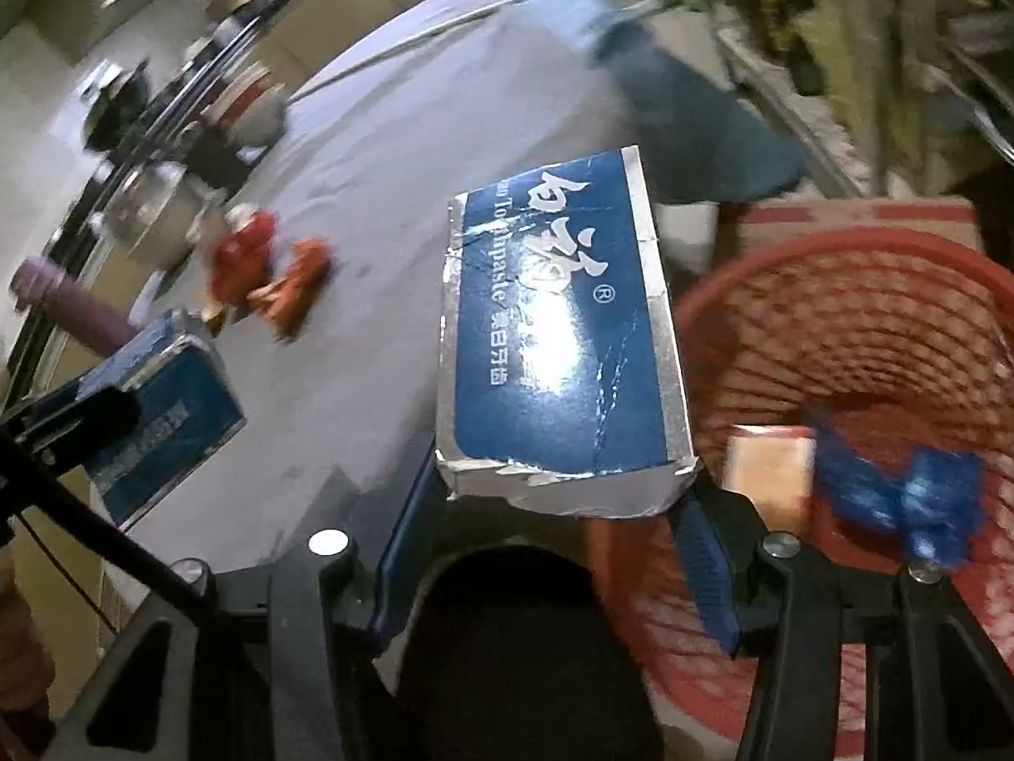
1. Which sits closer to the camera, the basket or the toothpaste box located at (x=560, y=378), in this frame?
toothpaste box
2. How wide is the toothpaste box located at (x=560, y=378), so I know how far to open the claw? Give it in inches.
2.0
